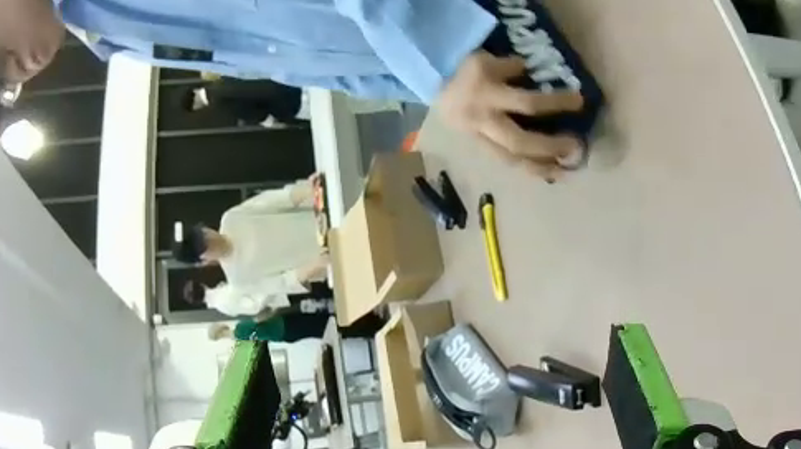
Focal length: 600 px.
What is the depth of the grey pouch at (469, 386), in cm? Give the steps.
True size ≈ 10.3 cm
Opposite edges: (440, 410), (500, 363)
Apparent size = √((500 - 440)² + (410 - 363)²) = 76 px
Distance from the camera = focal length · true size / apparent size = 600 · 10.3 / 76 = 81.3 cm
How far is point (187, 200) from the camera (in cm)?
611.9
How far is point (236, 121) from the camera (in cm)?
644.1
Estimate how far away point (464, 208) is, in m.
0.91
